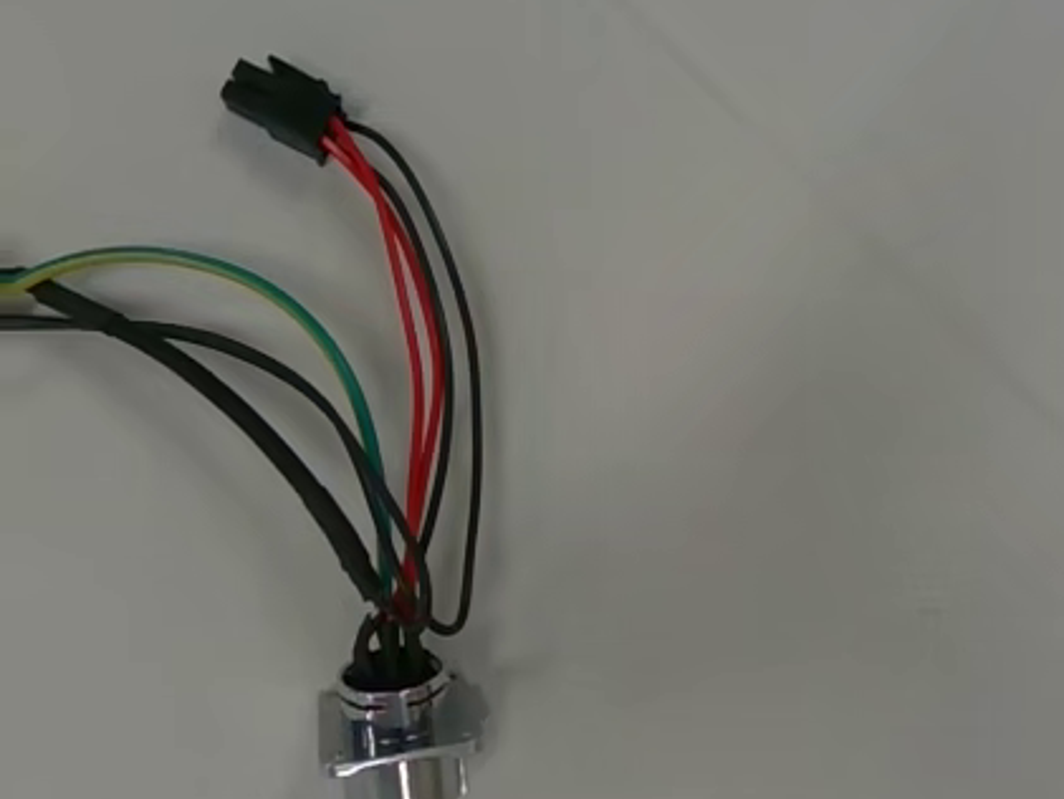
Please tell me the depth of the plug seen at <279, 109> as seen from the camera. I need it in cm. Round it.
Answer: 22
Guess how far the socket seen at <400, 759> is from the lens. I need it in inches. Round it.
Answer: 8
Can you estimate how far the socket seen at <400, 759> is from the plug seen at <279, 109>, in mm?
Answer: 143
